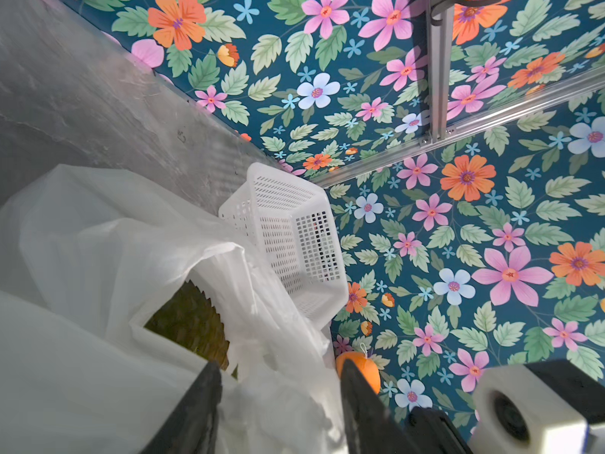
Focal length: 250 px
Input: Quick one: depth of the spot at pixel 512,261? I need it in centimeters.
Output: Roughly 64.5 cm
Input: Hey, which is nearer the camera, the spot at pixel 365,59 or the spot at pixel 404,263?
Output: The spot at pixel 365,59
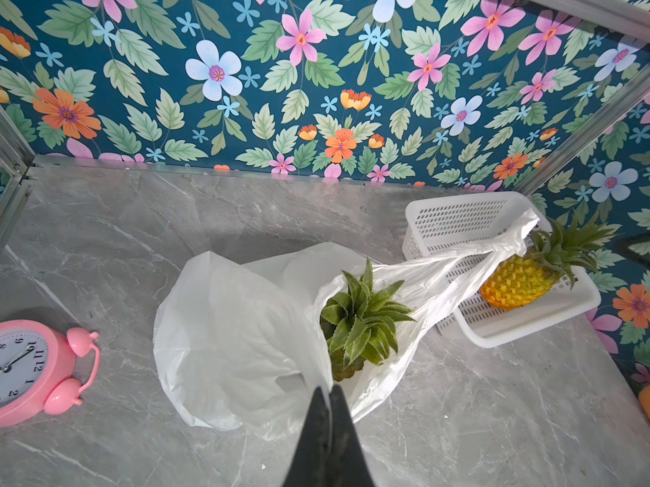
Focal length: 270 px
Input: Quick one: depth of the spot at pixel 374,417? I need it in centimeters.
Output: Roughly 41.0 cm
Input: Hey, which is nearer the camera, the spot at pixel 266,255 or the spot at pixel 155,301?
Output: The spot at pixel 155,301
